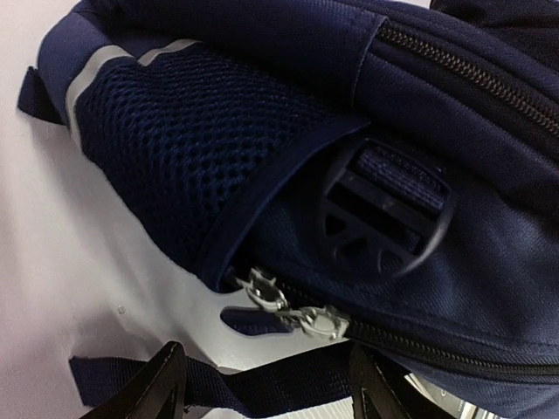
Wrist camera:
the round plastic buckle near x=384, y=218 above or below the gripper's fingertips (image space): above
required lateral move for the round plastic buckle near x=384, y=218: right
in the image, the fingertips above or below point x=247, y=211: below
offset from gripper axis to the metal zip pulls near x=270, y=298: 1 millimeter to the left / 30 millimeters up
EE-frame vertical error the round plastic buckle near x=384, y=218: 54 millimeters up
